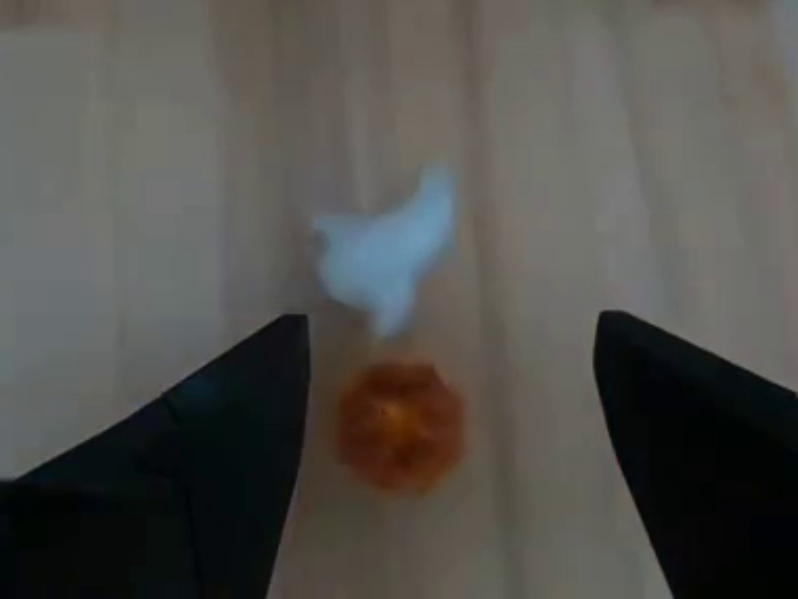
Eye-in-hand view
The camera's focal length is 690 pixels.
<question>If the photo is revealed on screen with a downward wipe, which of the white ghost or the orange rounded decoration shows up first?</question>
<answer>the white ghost</answer>
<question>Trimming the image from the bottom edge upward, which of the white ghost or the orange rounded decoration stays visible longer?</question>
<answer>the white ghost</answer>
